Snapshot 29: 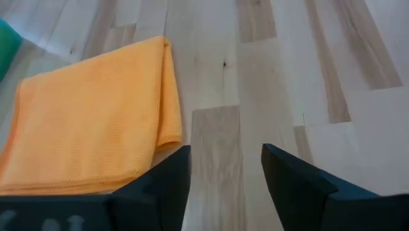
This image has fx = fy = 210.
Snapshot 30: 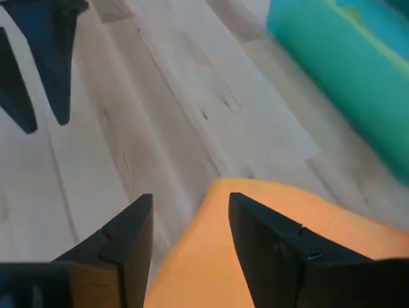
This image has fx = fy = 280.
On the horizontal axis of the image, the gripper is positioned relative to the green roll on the left.
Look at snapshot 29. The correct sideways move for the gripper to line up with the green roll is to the left.
